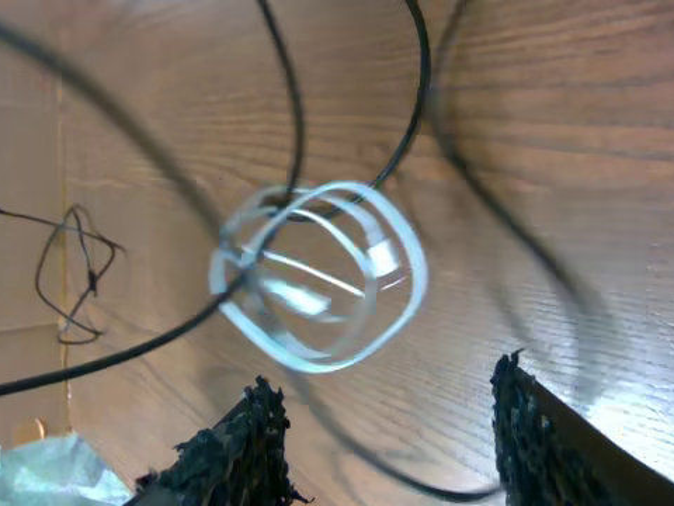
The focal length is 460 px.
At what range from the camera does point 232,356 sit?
1.557 ft

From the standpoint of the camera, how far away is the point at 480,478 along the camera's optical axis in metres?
0.277

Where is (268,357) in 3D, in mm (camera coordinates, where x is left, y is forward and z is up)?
(62, 430, -97)

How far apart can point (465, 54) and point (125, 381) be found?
2.103 feet

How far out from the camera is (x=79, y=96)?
764 millimetres

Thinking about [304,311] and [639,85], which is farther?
[304,311]

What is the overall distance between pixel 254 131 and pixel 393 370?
0.250 m

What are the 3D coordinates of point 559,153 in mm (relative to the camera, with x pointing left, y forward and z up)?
(-119, 233, 53)

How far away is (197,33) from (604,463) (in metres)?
0.540

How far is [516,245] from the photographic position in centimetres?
25.3

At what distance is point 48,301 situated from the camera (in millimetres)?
858

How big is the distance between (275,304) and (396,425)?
0.155 metres

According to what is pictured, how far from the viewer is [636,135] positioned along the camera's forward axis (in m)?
0.207

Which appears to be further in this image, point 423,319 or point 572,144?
point 423,319

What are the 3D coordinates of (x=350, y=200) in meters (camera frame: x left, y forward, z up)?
(-0.011, 0.345, 0.040)

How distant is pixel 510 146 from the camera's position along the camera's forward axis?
253 millimetres

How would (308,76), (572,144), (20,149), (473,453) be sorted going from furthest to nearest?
(20,149)
(308,76)
(473,453)
(572,144)

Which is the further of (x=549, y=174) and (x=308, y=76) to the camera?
(x=308, y=76)

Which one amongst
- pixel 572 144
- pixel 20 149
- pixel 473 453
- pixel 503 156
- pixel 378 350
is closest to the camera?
pixel 572 144

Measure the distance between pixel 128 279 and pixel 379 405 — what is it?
459mm

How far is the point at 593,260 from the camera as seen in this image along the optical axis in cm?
22.4

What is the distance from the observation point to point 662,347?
204 millimetres

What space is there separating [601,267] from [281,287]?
0.867 ft
